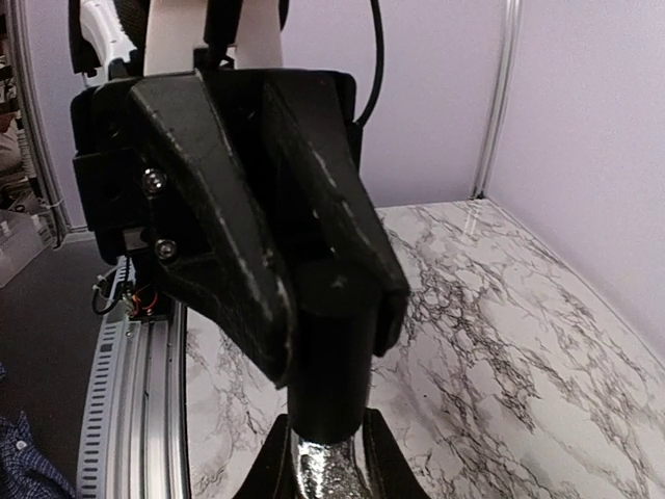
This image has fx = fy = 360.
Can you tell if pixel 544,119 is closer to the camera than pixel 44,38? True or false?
False.

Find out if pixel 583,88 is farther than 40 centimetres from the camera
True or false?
True.

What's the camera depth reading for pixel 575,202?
Around 60.8 centimetres.

